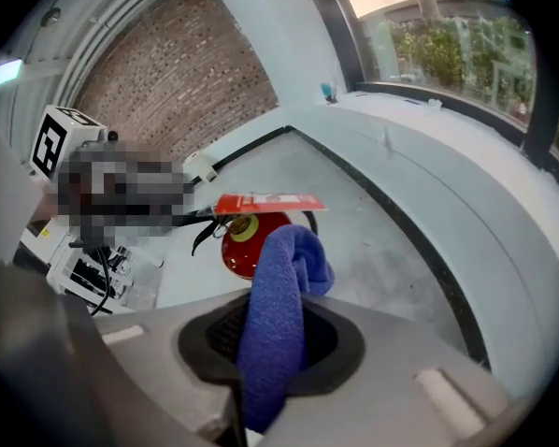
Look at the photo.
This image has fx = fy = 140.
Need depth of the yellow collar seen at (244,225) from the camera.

19.5 cm

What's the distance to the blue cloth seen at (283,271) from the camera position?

8.4 cm

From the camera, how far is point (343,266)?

50.2 cm

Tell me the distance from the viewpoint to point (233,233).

20.2 cm

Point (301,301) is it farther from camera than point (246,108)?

no

